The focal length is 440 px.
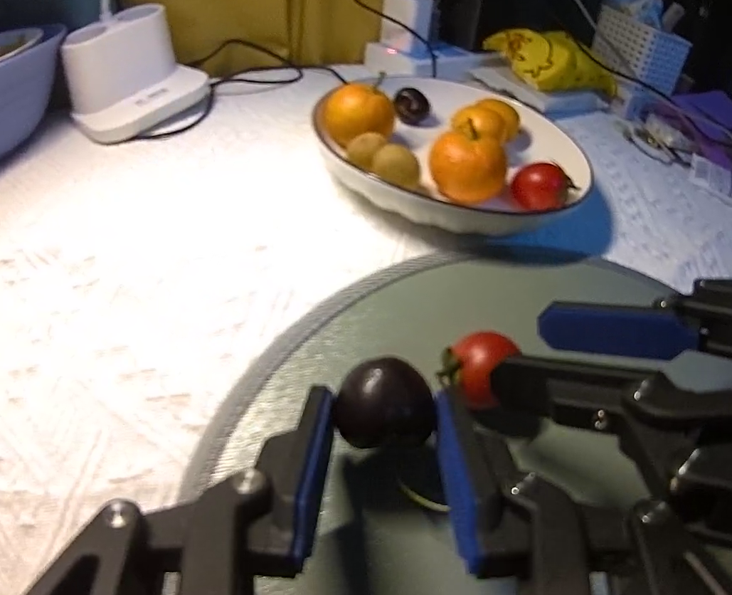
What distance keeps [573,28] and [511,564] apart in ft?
1.961

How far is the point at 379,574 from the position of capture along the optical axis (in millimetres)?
111

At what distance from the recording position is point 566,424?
0.356ft

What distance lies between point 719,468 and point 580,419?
0.048 meters

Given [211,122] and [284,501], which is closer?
[284,501]

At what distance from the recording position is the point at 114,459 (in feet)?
0.404

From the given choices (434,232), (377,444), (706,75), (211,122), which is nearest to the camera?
(377,444)

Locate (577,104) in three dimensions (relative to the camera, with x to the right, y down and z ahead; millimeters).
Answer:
(212, -195, 373)

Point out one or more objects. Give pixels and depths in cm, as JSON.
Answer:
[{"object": "dark plum", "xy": [384, 401], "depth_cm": 11.1}]

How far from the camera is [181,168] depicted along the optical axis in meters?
0.241

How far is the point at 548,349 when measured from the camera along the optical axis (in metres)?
0.176

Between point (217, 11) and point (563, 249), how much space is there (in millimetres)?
338

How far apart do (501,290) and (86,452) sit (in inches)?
7.35

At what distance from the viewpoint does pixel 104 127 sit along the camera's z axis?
9.76 inches

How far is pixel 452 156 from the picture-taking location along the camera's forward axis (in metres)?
0.214

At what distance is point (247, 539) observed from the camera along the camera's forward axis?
6.8 centimetres

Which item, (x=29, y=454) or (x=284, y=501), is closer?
(x=284, y=501)

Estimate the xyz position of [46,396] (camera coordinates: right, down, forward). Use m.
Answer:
(-0.123, 0.038, 0.132)
